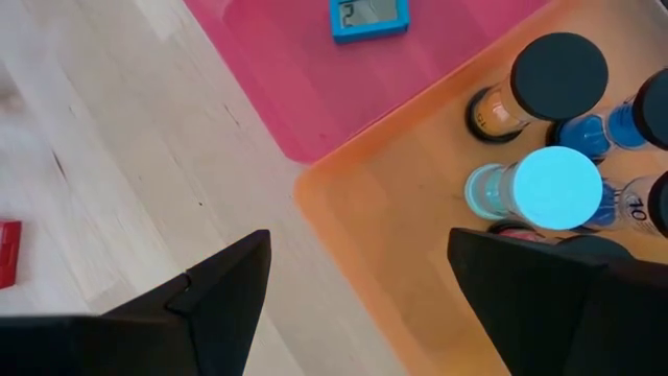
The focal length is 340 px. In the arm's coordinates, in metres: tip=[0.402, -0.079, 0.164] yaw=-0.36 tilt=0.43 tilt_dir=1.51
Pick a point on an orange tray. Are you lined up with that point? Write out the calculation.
Orange tray: pixel (379, 193)
Where the gripper would land: (373, 221)
Error right in the picture ≈ 0.005 m
Error up in the picture ≈ 0.022 m
Picture right, in the arm's axes = (cos(yaw), sin(yaw)) = (cos(-0.36), sin(-0.36)) = (0.936, -0.352)
Picture up, in the arm's axes = (-sin(yaw), cos(yaw)) = (0.352, 0.936)
Move = error right × picture right + error up × picture up = 0.005 × (0.936, -0.352) + 0.022 × (0.352, 0.936) = (0.012, 0.019) m
Target = tip + move = (0.402, -0.079) + (0.012, 0.019) = (0.414, -0.060) m
Distance to move = √(0.012² + 0.019²) = 0.022 m
Lined up (within 0.02 m)? 0.022 ≥ 0.02, so no
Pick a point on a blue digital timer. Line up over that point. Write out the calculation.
Blue digital timer: pixel (365, 19)
Where the gripper would land: (373, 221)
Error right in the picture ≈ -0.005 m
Error up in the picture ≈ 0.165 m
Picture right, in the arm's axes = (cos(yaw), sin(yaw)) = (cos(-0.36), sin(-0.36)) = (0.936, -0.352)
Picture up, in the arm's axes = (-sin(yaw), cos(yaw)) = (0.352, 0.936)
Move = error right × picture right + error up × picture up = -0.005 × (0.936, -0.352) + 0.165 × (0.352, 0.936) = (0.053, 0.156) m
Target = tip + move = (0.402, -0.079) + (0.053, 0.156) = (0.455, 0.077) m
Distance to move = √(0.053² + 0.156²) = 0.165 m
Lined up to begin with (within 0.02 m)? 0.165 ≥ 0.02, so no
